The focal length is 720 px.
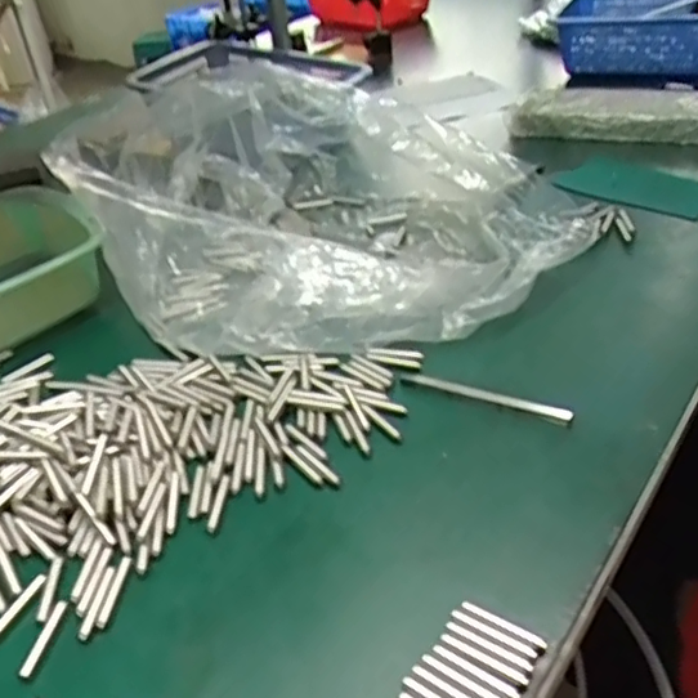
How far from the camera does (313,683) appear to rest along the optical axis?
37.6 cm

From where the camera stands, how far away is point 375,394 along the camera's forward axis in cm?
57.9

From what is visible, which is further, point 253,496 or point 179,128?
point 179,128

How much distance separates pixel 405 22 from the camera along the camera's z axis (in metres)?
1.930

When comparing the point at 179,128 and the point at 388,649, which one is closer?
the point at 388,649

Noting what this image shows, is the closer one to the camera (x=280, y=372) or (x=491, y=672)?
(x=491, y=672)

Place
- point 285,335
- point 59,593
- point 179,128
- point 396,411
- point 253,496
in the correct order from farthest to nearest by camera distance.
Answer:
point 179,128
point 285,335
point 396,411
point 253,496
point 59,593

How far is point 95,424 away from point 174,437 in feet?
0.231

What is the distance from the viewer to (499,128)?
3.633 ft

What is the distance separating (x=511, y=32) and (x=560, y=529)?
2.386 m

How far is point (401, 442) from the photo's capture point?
0.536m

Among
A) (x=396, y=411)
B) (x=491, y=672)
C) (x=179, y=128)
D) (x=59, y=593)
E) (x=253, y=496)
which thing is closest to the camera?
(x=491, y=672)

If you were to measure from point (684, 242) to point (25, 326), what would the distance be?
684 mm

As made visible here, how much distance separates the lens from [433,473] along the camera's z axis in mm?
505

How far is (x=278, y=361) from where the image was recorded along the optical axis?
630 mm

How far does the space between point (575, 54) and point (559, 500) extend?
3.685ft

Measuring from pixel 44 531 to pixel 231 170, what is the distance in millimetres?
562

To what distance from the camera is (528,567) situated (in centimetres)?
43.5

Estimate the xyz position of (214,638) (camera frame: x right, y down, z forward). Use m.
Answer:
(-0.076, 0.163, 0.407)

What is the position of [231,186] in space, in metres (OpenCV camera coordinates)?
(-0.152, -0.210, 0.929)

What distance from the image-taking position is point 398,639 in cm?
39.4

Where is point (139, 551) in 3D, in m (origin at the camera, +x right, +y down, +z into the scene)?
(-0.136, 0.132, 0.468)

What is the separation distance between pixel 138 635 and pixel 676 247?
2.143ft
